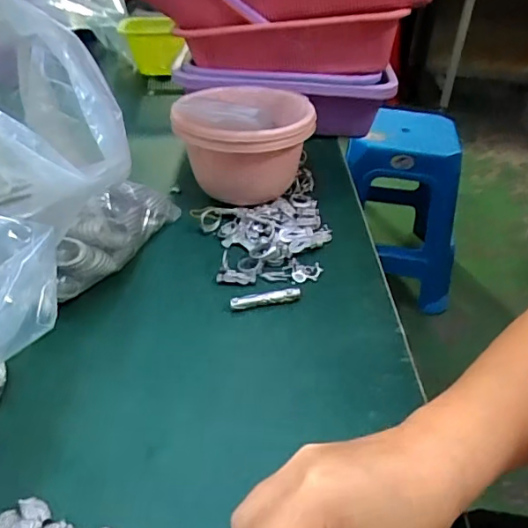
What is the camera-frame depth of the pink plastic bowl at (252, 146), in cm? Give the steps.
Opposite edges: (171, 126), (316, 126)
True span across the line of sight ~ 16.4 cm
Span in the image = 316 - 171 = 145 px
Focal length ~ 510 px
Distance from the camera = focal length * true span / span in the image = 510 * 16.4 / 145 = 57.7 cm
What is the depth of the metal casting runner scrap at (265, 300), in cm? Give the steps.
Opposite edges: (229, 305), (301, 293)
True span across the line of sight ~ 6.3 cm
Span in the image = sqrt((301 - 229)**2 + (305 - 293)**2) = 73 px
Distance from the camera = focal length * true span / span in the image = 510 * 6.3 / 73 = 44.0 cm
